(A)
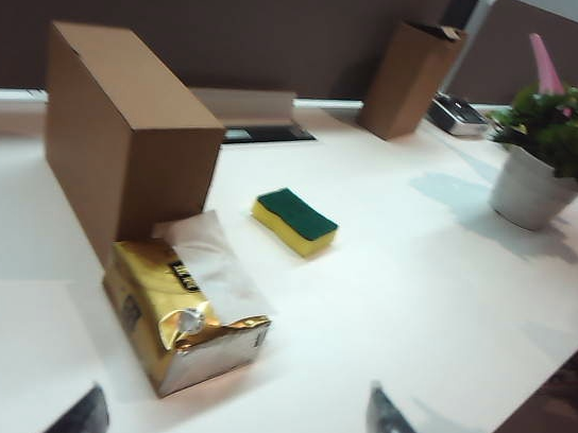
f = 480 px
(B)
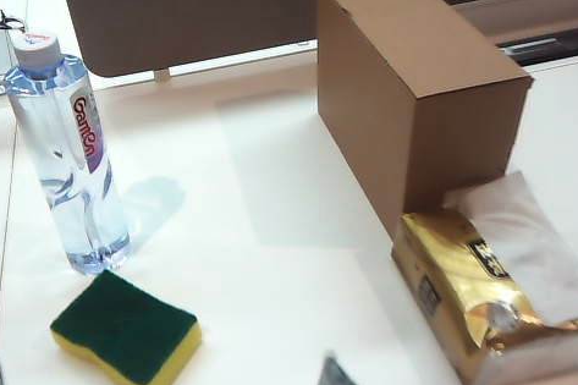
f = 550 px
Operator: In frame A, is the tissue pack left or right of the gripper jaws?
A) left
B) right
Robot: A)
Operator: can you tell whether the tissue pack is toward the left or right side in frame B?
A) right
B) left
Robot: A)
